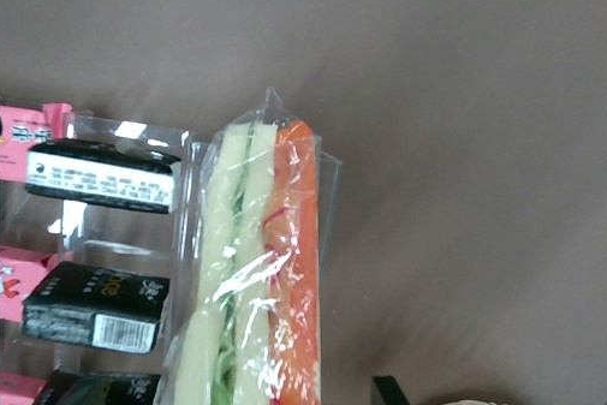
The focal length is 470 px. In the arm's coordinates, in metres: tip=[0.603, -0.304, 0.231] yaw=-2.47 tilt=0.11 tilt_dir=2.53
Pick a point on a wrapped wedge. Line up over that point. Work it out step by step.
Wrapped wedge: pixel (253, 307)
Where the gripper would land: (242, 376)
Gap right in the picture ≈ 0.004 m
Gap up in the picture ≈ 0.018 m
Picture right, in the arm's axes = (cos(yaw), sin(yaw)) = (cos(-2.47), sin(-2.47)) = (-0.783, -0.622)
Picture up, in the arm's axes = (-sin(yaw), cos(yaw)) = (0.622, -0.783)
Move = gap right * picture right + gap up * picture up = 0.004 * (-0.783, -0.622) + 0.018 * (0.622, -0.783) = (0.008, -0.017) m
Goal = tip + move = (0.603, -0.304) + (0.008, -0.017) = (0.611, -0.321) m
Length of the move = sqrt(0.008^2 + (-0.017)^2) = 0.019 m
Lined up already (within 0.02 m)? 0.019 < 0.02, so yes
